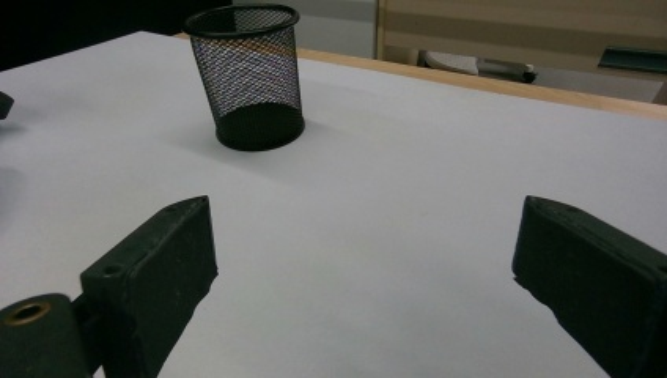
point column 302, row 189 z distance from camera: 25 cm
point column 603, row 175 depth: 25 cm
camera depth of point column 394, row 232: 22 cm
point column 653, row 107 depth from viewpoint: 38 cm
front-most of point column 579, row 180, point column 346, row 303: point column 346, row 303
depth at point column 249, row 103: 27 cm
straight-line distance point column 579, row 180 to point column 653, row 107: 24 cm
